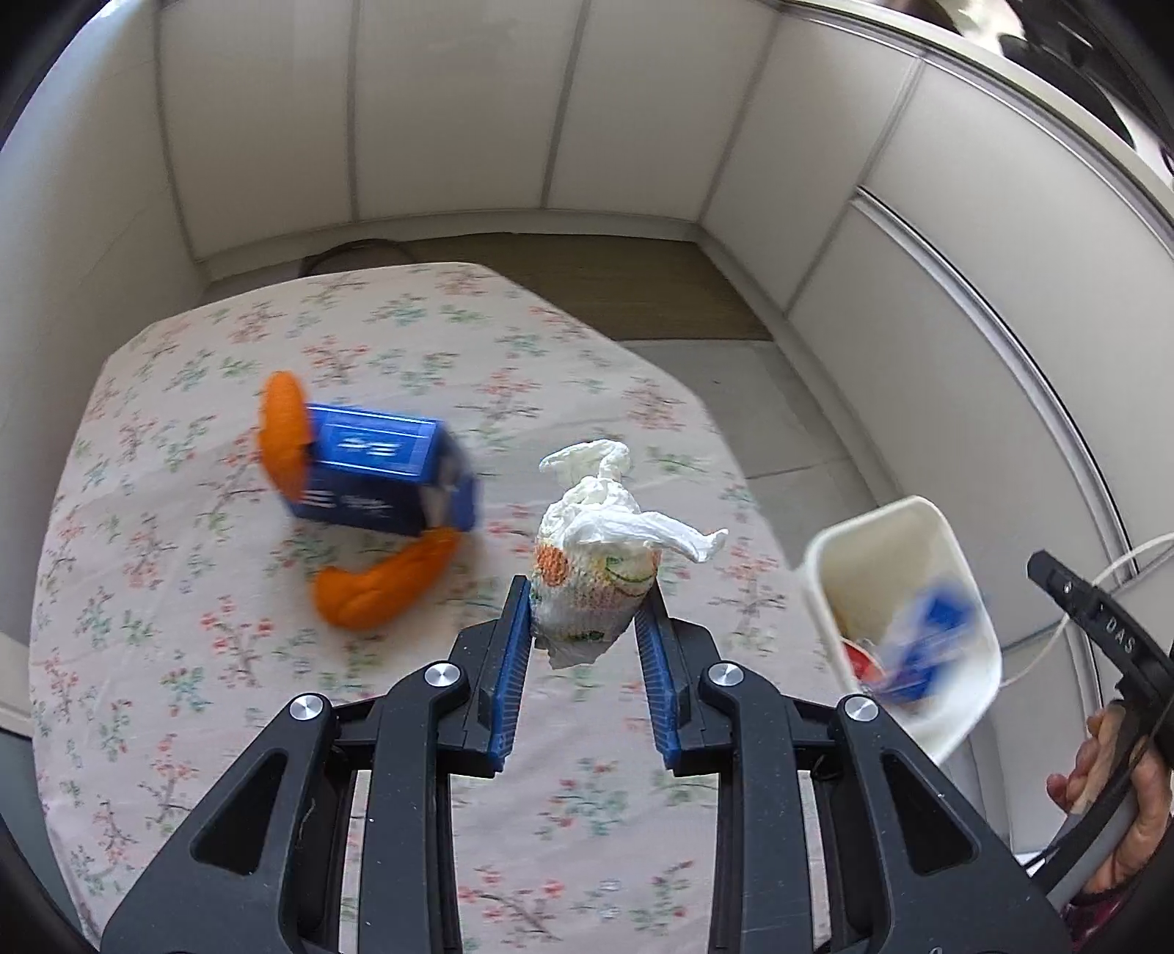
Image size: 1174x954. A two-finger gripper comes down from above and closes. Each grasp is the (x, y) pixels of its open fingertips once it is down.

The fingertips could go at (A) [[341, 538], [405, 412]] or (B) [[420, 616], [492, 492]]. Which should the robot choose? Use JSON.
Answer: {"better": "A", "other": "slips"}

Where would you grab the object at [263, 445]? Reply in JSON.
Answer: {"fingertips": [[313, 539], [361, 400]]}

